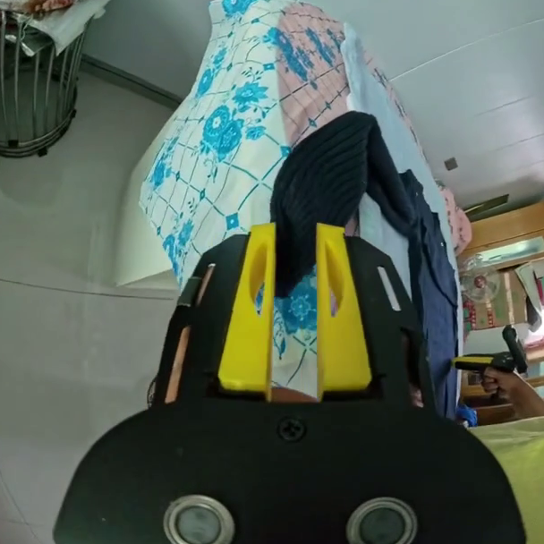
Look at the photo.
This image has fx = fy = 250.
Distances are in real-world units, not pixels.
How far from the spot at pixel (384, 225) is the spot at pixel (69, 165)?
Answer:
~1048 mm
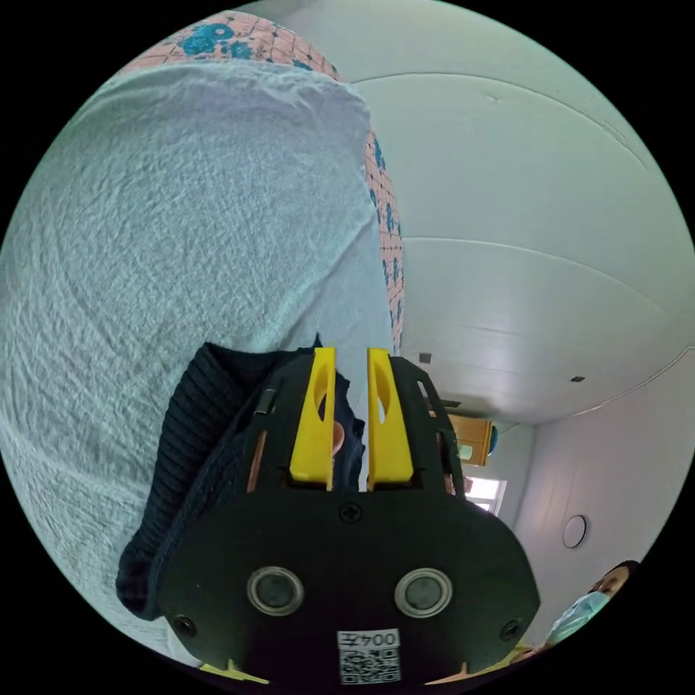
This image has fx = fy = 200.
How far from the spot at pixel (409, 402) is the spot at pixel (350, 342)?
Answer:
~286 mm
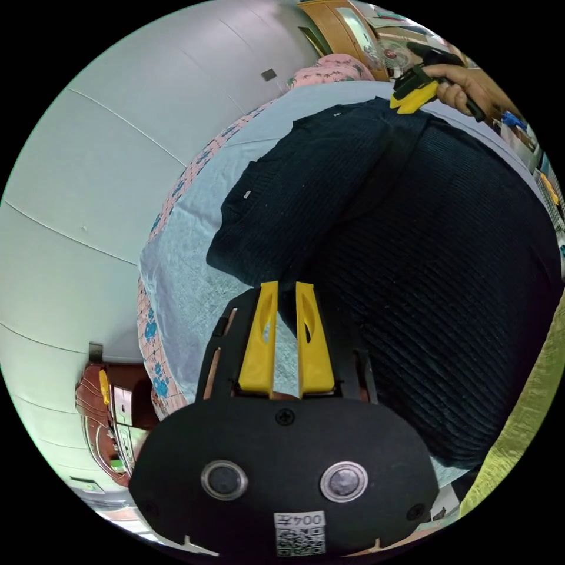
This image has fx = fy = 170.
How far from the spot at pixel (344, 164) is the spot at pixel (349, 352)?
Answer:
~259 mm
